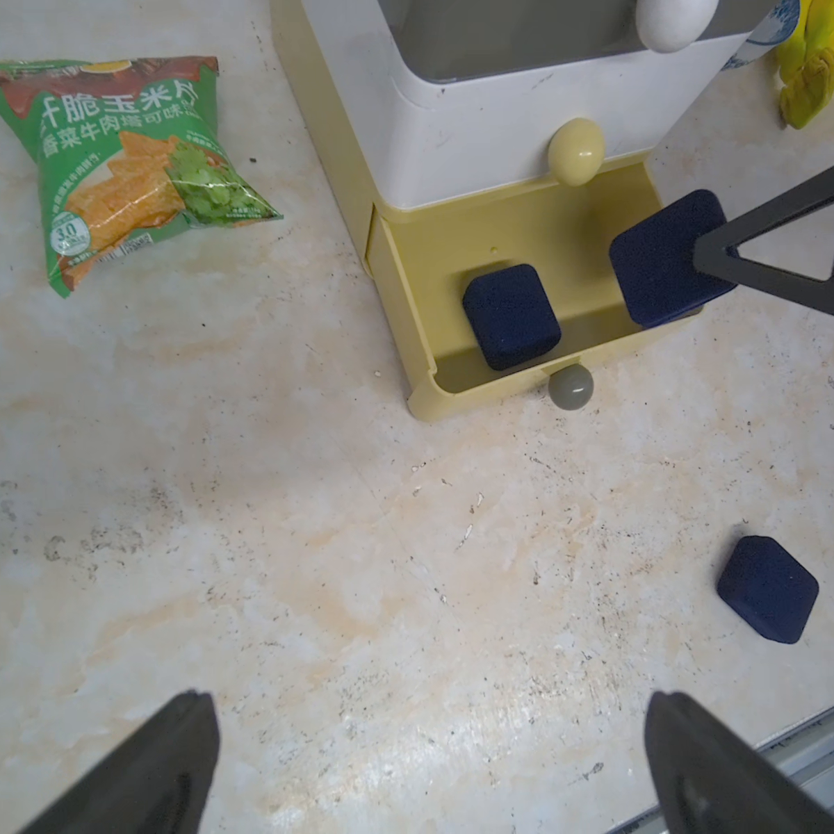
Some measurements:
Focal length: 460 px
Query: In its own camera frame, must the tool tip rise or drop to point straight at the green snack packet? Answer in JSON.
Result: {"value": "up"}
Query: how much to nudge the hand left or right for the green snack packet
Report lengths in mm. Answer in JSON. Positive means right.
Result: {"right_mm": -158}
Query: Would you say the grey knob is less than 400 millimeters from the gripper's fingertips? Answer in JSON.
Result: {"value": true}
Query: How far is the green snack packet beyond where the jaws currently end, along the gripper axis (mm)? Answer in JSON.
Result: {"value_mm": 227}
